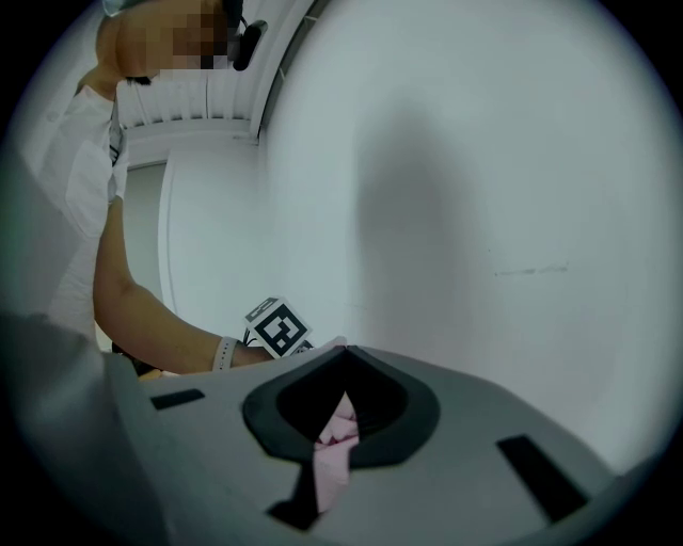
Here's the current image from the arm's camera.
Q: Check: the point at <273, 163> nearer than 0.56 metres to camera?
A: No.
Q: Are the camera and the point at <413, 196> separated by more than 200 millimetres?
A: Yes.
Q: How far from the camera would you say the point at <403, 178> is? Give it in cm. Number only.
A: 28.3
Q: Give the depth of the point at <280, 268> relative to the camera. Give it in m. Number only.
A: 1.128
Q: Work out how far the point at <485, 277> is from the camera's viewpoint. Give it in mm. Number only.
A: 189
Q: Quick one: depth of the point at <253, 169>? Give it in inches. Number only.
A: 54.0
